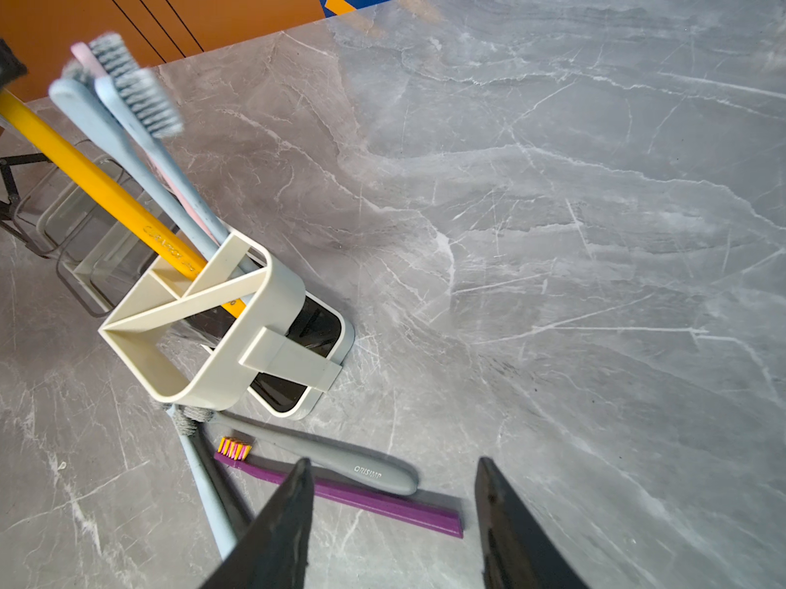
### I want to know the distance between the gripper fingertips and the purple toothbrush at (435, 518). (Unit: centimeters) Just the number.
12.8

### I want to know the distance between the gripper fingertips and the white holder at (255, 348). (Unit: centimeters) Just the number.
9.6

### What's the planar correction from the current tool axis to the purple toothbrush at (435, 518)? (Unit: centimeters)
2.3 right and 11.3 down

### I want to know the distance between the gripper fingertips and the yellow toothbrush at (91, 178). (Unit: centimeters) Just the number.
16.8

